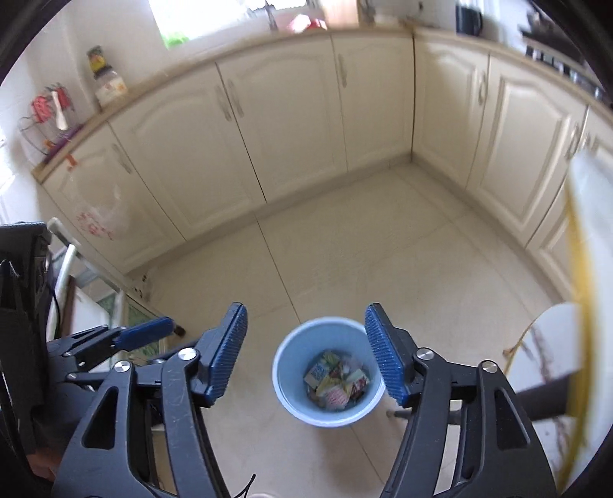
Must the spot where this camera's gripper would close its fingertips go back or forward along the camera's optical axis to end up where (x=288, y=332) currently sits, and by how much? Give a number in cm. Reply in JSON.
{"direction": "forward", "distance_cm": 66.8}

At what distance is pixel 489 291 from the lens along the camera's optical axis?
69.8 centimetres

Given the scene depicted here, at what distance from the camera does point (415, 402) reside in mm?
65

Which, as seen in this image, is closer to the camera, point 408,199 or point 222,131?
point 222,131

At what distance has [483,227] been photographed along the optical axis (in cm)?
89.0

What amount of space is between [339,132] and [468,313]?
36.47 inches

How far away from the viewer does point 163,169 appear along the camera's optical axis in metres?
0.788

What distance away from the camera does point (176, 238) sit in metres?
1.042

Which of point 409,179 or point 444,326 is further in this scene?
point 409,179

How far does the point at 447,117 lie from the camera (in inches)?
31.73

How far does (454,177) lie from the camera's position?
973 millimetres

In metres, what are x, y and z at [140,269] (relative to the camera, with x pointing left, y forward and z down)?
(0.876, 1.062, 0.120)

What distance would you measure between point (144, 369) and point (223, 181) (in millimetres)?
976

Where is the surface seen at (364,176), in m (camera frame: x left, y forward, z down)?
(-0.337, 1.239, -0.390)

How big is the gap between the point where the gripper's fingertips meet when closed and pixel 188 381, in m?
0.076

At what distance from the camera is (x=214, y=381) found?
0.073 m

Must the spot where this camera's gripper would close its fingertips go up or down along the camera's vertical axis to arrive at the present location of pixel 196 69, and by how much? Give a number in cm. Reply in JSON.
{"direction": "up", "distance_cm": 63.5}

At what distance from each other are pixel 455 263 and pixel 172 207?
121.7cm

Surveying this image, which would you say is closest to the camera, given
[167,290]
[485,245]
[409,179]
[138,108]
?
[138,108]

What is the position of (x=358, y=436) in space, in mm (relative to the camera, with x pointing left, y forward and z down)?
(-168, 529, 571)

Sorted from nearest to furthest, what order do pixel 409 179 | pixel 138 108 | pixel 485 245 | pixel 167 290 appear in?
pixel 138 108
pixel 485 245
pixel 167 290
pixel 409 179

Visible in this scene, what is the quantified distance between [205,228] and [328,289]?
2.153ft

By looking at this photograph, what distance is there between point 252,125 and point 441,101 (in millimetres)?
839

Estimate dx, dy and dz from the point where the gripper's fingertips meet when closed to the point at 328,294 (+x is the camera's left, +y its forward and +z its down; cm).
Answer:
(-9.4, 73.7, 14.0)

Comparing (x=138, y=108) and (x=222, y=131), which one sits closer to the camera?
(x=138, y=108)

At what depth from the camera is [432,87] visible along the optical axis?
0.780 metres

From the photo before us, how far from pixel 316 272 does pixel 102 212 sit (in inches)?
37.82
